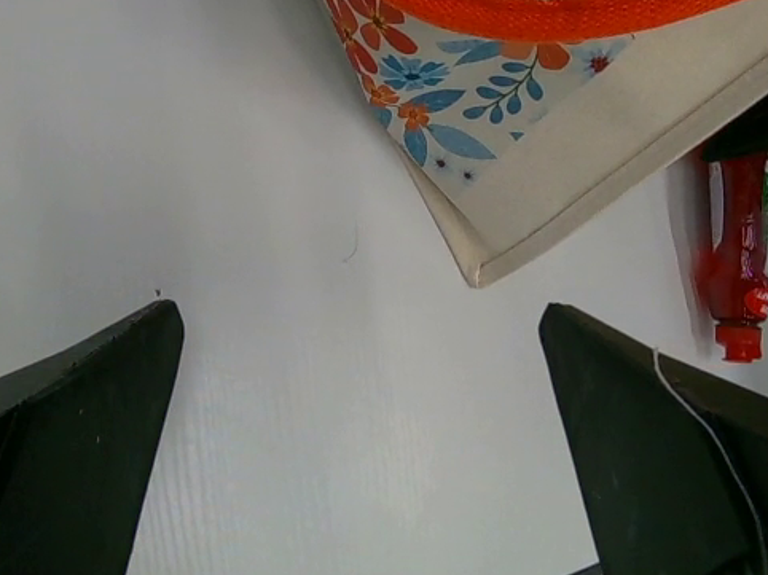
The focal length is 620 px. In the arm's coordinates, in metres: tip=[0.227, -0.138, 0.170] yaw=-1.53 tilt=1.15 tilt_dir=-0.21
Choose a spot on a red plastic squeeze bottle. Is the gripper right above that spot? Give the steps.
Red plastic squeeze bottle: at (738, 292)
Where the gripper would land: (193, 348)
Gap right in the picture ≈ 0.387 m
Gap up in the picture ≈ 0.053 m
Picture right, in the arm's axes = (cos(yaw), sin(yaw)) = (cos(-1.53), sin(-1.53)) = (0.041, -0.999)
Picture up, in the arm's axes = (-sin(yaw), cos(yaw)) = (0.999, 0.041)
Move = gap right × picture right + gap up × picture up = 0.387 × (0.041, -0.999) + 0.053 × (0.999, 0.041) = (0.069, -0.384) m
New position = tip + move = (0.227, -0.138) + (0.069, -0.384) = (0.296, -0.522) m
Distance to move = √(0.069² + (-0.384)²) = 0.390 m
Lined up (within 0.02 m)? 0.390 ≥ 0.02, so no
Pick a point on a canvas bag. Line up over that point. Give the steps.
Canvas bag: at (525, 102)
Where the gripper would land: (193, 348)
Gap right in the picture ≈ 0.127 m
Gap up in the picture ≈ 0.118 m
Picture right, in the arm's axes = (cos(yaw), sin(yaw)) = (cos(-1.53), sin(-1.53)) = (0.041, -0.999)
Picture up, in the arm's axes = (-sin(yaw), cos(yaw)) = (0.999, 0.041)
Move = gap right × picture right + gap up × picture up = 0.127 × (0.041, -0.999) + 0.118 × (0.999, 0.041) = (0.123, -0.122) m
New position = tip + move = (0.227, -0.138) + (0.123, -0.122) = (0.350, -0.260) m
Distance to move = √(0.123² + (-0.122)²) = 0.173 m
Lined up to begin with (within 0.02 m)? 0.173 ≥ 0.02, so no
